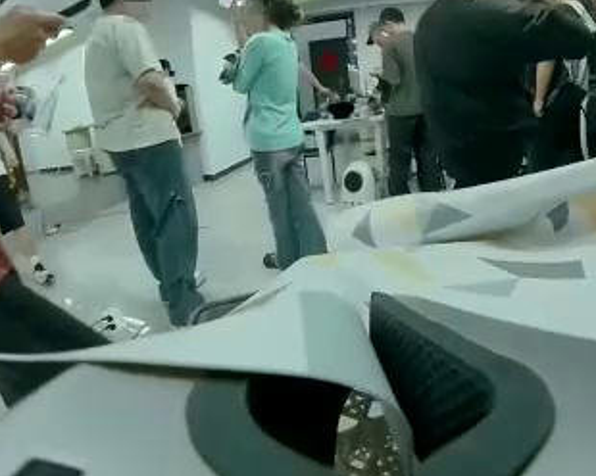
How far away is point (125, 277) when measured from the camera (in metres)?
2.132

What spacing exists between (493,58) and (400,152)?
128.1cm

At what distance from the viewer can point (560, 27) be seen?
46.1cm

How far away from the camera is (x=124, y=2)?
96.2 cm

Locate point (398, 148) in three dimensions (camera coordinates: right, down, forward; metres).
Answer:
(0.719, -0.624, 1.925)

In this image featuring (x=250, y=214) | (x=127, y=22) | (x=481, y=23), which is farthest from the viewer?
(x=250, y=214)

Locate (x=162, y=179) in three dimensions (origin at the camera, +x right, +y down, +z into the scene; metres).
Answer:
(-0.594, -0.229, 1.234)

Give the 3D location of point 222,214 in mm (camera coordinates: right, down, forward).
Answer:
(-759, -222, 2955)

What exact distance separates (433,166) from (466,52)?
4.350 feet

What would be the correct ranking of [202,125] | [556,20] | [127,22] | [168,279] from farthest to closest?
[202,125] → [168,279] → [127,22] → [556,20]

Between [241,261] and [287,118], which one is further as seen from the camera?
[241,261]

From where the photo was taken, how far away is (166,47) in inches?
134.93

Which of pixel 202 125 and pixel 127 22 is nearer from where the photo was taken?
pixel 127 22

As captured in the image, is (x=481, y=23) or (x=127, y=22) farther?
(x=127, y=22)

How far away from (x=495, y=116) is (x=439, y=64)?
10.89 inches

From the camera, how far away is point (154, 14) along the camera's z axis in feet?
10.529

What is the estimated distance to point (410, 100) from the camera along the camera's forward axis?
66.83 inches

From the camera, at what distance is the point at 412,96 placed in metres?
1.680

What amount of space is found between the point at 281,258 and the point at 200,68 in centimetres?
339.6

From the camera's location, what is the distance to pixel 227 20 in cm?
381.6

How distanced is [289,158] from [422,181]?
3.890ft

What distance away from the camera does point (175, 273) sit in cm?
142.8

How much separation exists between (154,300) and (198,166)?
2.743 meters
